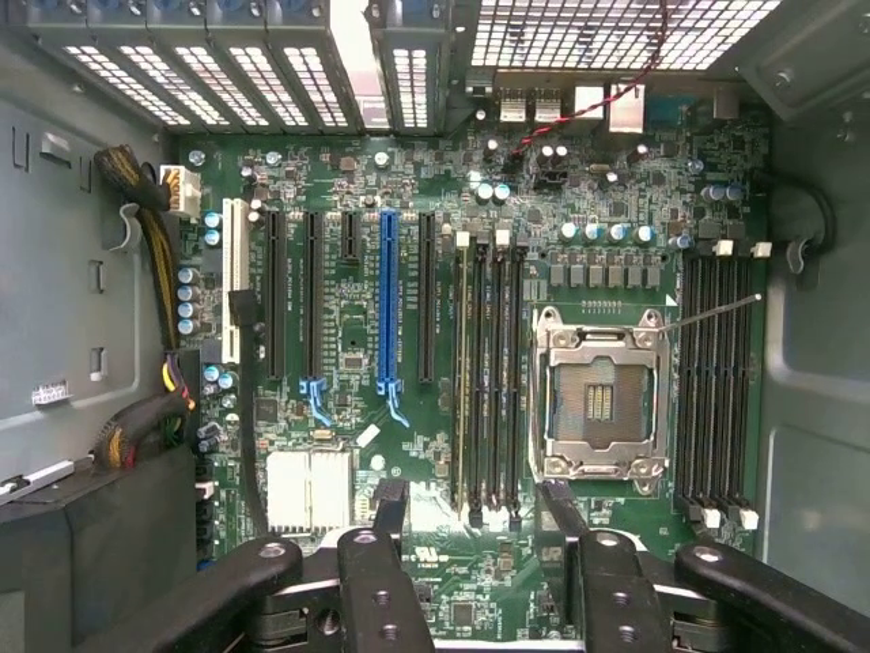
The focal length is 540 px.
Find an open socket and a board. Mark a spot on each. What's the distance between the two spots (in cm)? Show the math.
Open socket: pixel (598, 395), depth: about 29.2 cm
Board: pixel (355, 342), depth: about 29.4 cm
Difference across the image: about 13.6 cm
Depth difference = 29.4 - 29.2 = 0.2 cm
Distance = sqrt(difference across the image^2 + depth difference^2) = sqrt(13.6^2 + 0.2^2) = 13.6 cm
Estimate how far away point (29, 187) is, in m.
0.193
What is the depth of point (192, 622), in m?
0.076
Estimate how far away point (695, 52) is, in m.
0.235
